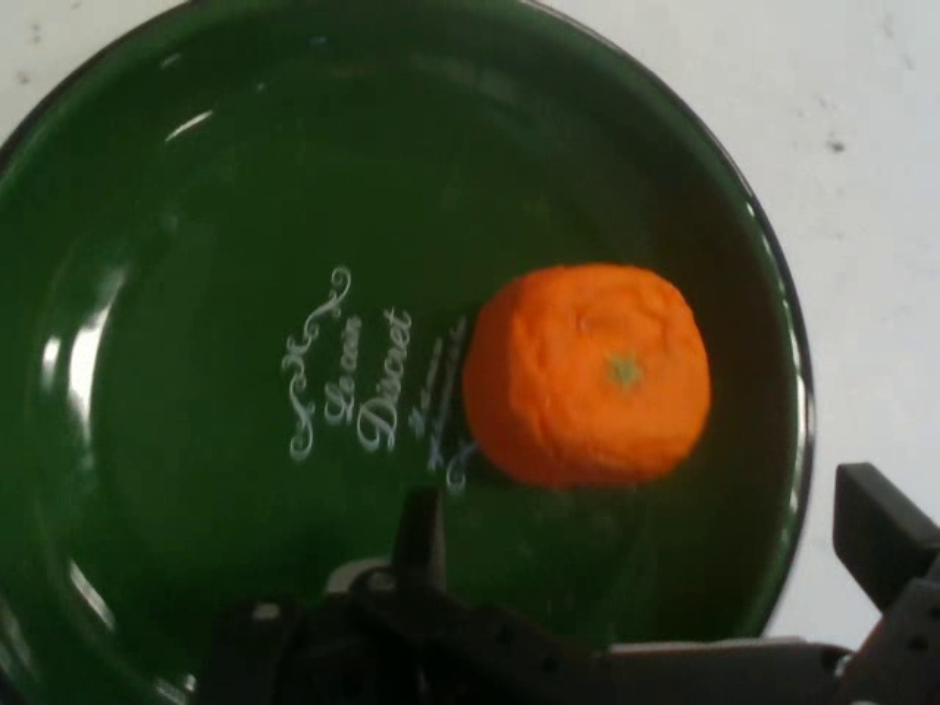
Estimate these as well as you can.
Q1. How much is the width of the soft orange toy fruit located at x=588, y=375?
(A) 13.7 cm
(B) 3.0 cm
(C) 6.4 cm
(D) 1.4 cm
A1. C

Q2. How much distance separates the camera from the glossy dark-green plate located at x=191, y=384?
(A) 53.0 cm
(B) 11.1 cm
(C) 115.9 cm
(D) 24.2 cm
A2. D

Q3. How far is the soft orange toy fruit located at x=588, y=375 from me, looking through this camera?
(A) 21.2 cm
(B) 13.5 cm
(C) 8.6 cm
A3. A

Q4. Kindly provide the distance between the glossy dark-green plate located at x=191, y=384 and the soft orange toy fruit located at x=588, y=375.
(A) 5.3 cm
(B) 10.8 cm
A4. B

